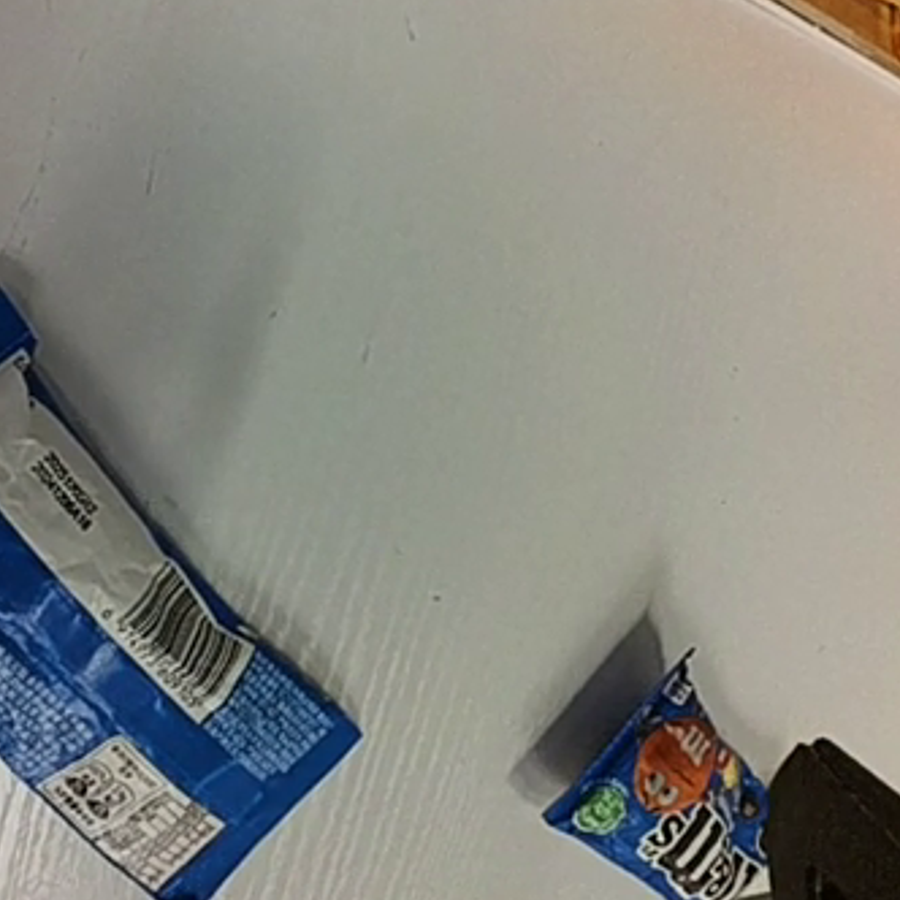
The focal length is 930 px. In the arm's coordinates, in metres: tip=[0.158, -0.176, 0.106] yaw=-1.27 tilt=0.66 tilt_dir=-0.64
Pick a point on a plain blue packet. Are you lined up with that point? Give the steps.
Plain blue packet: at (42, 597)
Going straight down, the gripper lands at: (128, 581)
Error right in the picture ≈ -0.017 m
Error up in the picture ≈ -0.002 m
Picture right, in the arm's axes = (cos(yaw), sin(yaw)) = (cos(-1.27), sin(-1.27)) = (0.296, -0.955)
Picture up, in the arm's axes = (-sin(yaw), cos(yaw)) = (0.955, 0.296)
Move = error right × picture right + error up × picture up = -0.017 × (0.296, -0.955) + (-0.002) × (0.955, 0.296) = (-0.007, 0.016) m
New position = tip + move = (0.158, -0.176) + (-0.007, 0.016) = (0.151, -0.160) m
Distance to move = √((-0.007)² + 0.016²) = 0.017 m
Lined up (within 0.02 m)? 0.017 < 0.02, so yes
